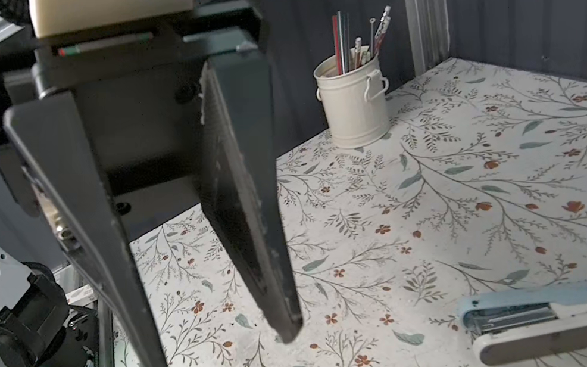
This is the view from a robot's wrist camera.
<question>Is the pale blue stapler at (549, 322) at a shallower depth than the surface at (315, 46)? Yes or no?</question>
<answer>Yes.</answer>
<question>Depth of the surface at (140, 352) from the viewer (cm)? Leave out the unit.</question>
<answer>9.1</answer>
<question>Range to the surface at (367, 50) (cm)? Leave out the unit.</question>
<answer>64.0</answer>
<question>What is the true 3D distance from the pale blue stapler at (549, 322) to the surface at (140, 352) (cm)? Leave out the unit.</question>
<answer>34.5</answer>
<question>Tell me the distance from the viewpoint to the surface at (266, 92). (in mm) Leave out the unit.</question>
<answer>130</answer>
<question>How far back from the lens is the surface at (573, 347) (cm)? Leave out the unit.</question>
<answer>34.4</answer>
